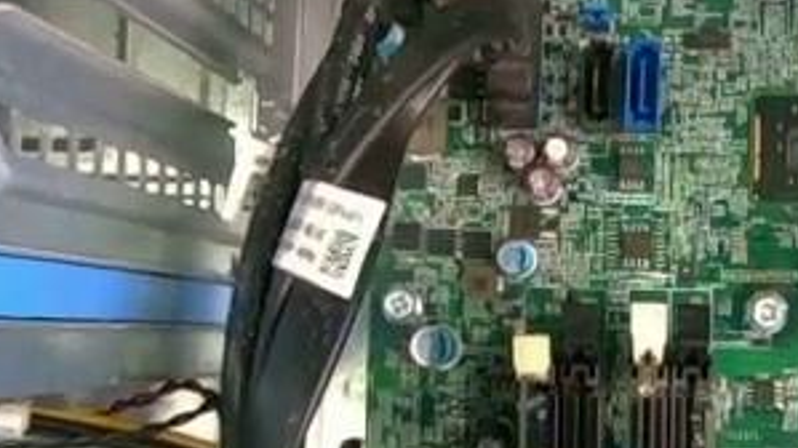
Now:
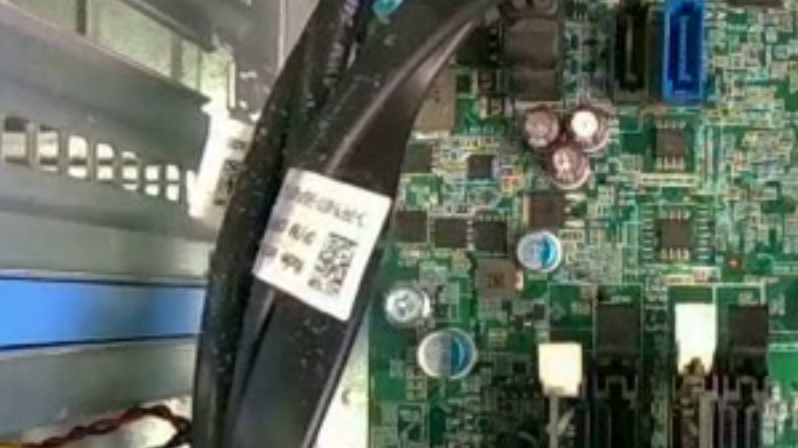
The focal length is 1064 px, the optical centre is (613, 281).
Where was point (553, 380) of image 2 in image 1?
[525, 366]
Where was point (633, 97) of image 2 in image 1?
[600, 126]
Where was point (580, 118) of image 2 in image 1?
[553, 144]
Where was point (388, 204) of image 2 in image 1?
[384, 207]
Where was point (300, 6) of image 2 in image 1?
[313, 44]
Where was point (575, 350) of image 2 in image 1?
[544, 341]
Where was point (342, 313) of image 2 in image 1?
[346, 292]
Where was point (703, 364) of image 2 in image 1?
[655, 355]
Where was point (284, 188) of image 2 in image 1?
[300, 195]
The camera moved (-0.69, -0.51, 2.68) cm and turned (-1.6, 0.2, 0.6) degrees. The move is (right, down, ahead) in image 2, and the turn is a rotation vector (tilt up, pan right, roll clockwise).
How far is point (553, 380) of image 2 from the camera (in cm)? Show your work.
Match in image 1: (525, 366)
Lens distortion: small
With the camera's turn undone = (525, 366) rotated by (1.6, -0.2, -0.6) degrees = (522, 337)
Disparity in y = 337 - 380 = -43 px
Pixels from centre = 337 - 281 = 56 px
Depth = (focal length * move down - pixels from centre * move ahead) / disparity = (1064 * (-0.51) - 56 * 2.68) / (-43) = (-542.64 - 150.08) / (-43) = -692.72 / (-43) = 16.1 cm
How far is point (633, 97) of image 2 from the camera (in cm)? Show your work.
Match in image 1: (600, 126)
Lens distortion: small
With the camera's turn undone = (600, 126) rotated by (1.6, -0.2, -0.6) degrees = (594, 96)
Disparity in x = 594 - 633 = -39 px
Pixels from centre = 594 - 613 = -19 px
Depth = (focal length * move right - pixels from centre * move ahead) / disparity = (1064 * (-0.69) - (-19) * 2.68) / (-39) = (-734.16 - (-50.92)) / (-39) = -683.24 / (-39) = 17.5 cm
